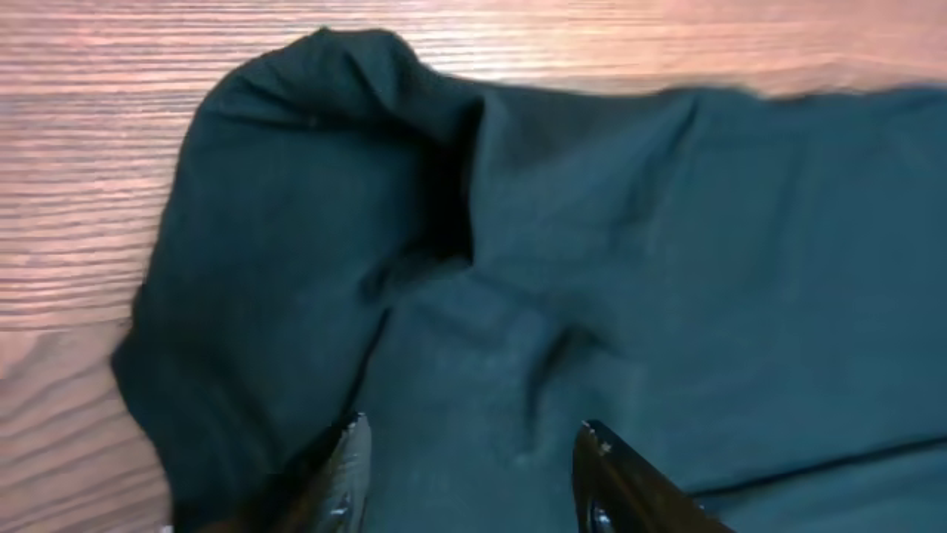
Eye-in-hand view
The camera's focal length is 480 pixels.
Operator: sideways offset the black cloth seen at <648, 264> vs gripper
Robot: Right 9.2 cm.
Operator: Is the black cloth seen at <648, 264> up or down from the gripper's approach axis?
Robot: Down.
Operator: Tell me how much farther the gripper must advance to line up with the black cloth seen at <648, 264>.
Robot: 15.8 cm.
